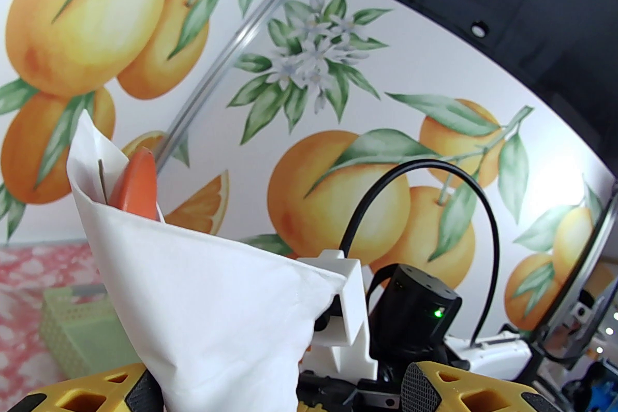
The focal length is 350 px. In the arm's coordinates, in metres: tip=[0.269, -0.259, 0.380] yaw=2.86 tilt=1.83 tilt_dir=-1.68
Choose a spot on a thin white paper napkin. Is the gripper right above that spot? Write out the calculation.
Thin white paper napkin: pixel (217, 315)
Going straight down, the gripper lands at: (242, 395)
Gap right in the picture ~ -0.021 m
Gap up in the picture ~ -0.004 m
Picture right, in the arm's axes = (cos(yaw), sin(yaw)) = (cos(2.86), sin(2.86)) = (-0.961, 0.278)
Picture up, in the arm's axes = (-sin(yaw), cos(yaw)) = (-0.278, -0.961)
Move = gap right * picture right + gap up * picture up = -0.021 * (-0.961, 0.278) + (-0.004) * (-0.278, -0.961) = (0.021, -0.002) m
New position = tip + move = (0.269, -0.259) + (0.021, -0.002) = (0.290, -0.261) m
Length of the move = sqrt(0.021**2 + (-0.002)**2) = 0.021 m
Lined up (within 0.02 m)? 0.021 >= 0.02, so no
